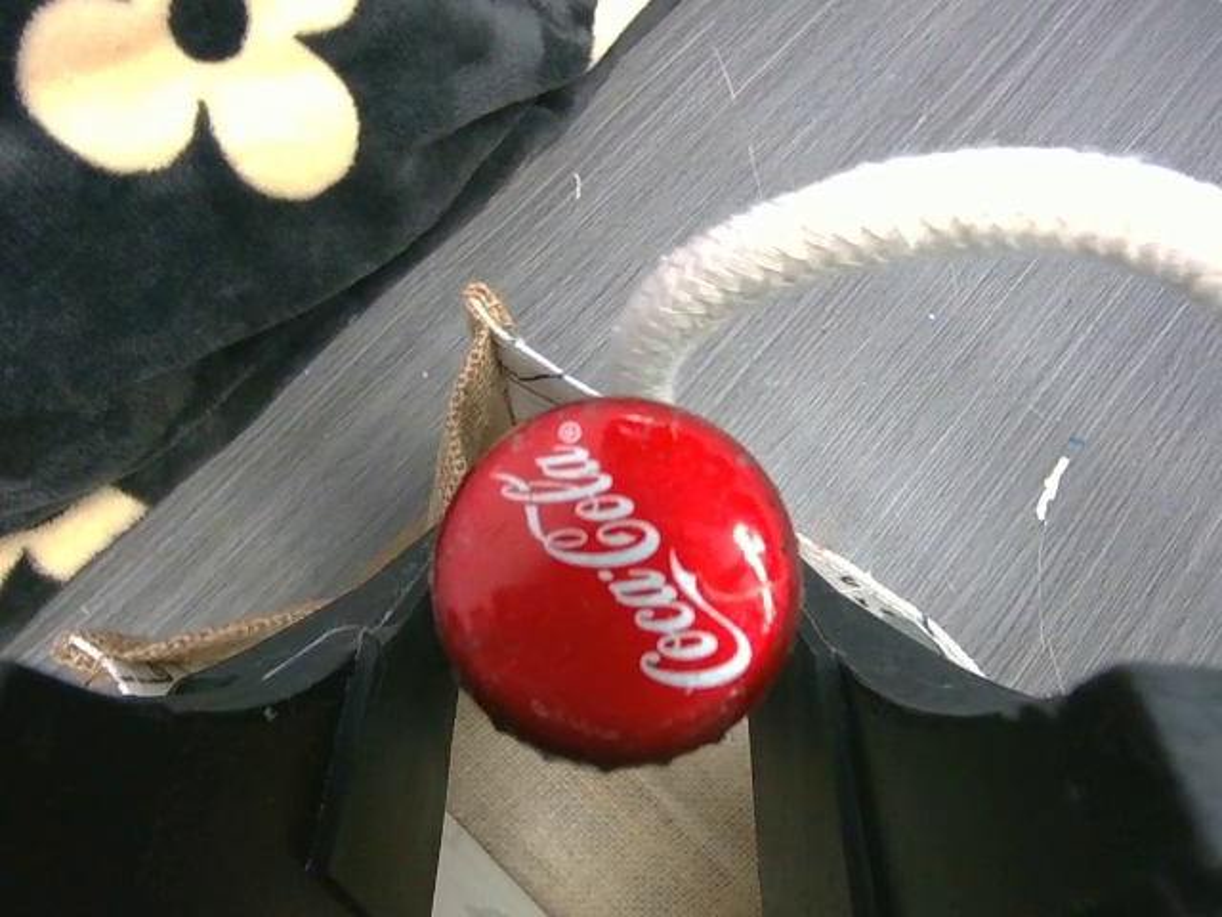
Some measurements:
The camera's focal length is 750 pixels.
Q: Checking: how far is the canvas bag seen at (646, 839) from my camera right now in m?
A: 0.281
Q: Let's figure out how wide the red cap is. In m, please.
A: 0.044
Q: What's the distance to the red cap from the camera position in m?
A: 0.086
